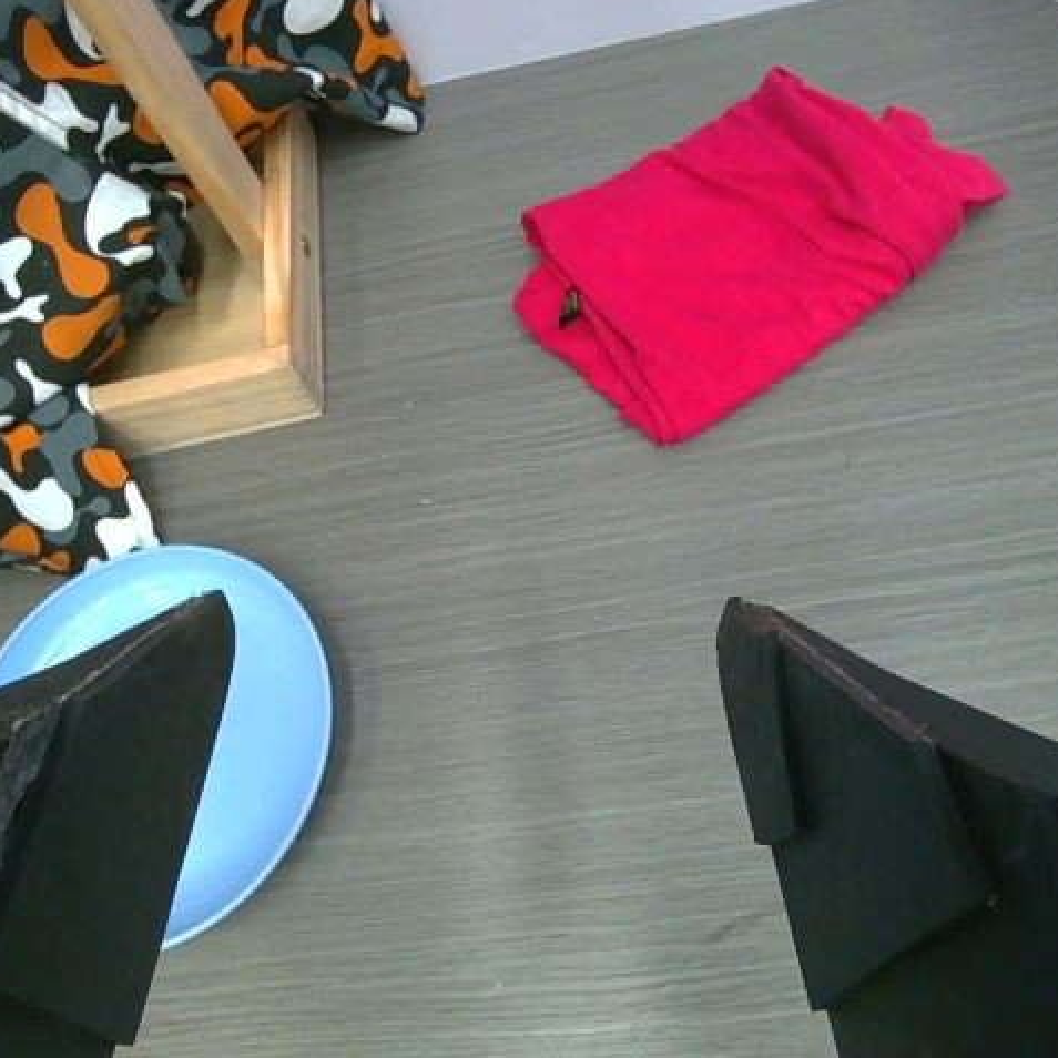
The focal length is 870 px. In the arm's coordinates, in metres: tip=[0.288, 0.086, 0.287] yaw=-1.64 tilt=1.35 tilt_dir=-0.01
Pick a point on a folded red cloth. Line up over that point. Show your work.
Folded red cloth: at (755, 240)
Where the gripper would land: (619, 836)
Gap right in the picture ≈ 0.094 m
Gap up in the picture ≈ 0.303 m
Picture right, in the arm's axes = (cos(yaw), sin(yaw)) = (cos(-1.64), sin(-1.64)) = (-0.069, -0.998)
Picture up, in the arm's axes = (-sin(yaw), cos(yaw)) = (0.998, -0.069)
Move = gap right × picture right + gap up × picture up = 0.094 × (-0.069, -0.998) + 0.303 × (0.998, -0.069) = (0.296, -0.115) m
Goal = tip + move = (0.288, 0.086) + (0.296, -0.115) = (0.584, -0.029) m
Length of the move = √(0.296² + (-0.115)²) = 0.318 m
Lined up already (within 0.02 m)? 0.318 ≥ 0.02, so no
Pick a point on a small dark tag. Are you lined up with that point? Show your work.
Small dark tag: at (566, 307)
Where the gripper would land: (619, 836)
Gap right in the picture ≈ -0.011 m
Gap up in the picture ≈ 0.276 m
Picture right, in the arm's axes = (cos(yaw), sin(yaw)) = (cos(-1.64), sin(-1.64)) = (-0.069, -0.998)
Picture up, in the arm's axes = (-sin(yaw), cos(yaw)) = (0.998, -0.069)
Move = gap right × picture right + gap up × picture up = -0.011 × (-0.069, -0.998) + 0.276 × (0.998, -0.069) = (0.276, -0.008) m
Goal = tip + move = (0.288, 0.086) + (0.276, -0.008) = (0.564, 0.078) m
Length of the move = √(0.276² + (-0.008)²) = 0.276 m
Lined up (within 0.02 m)? 0.276 ≥ 0.02, so no
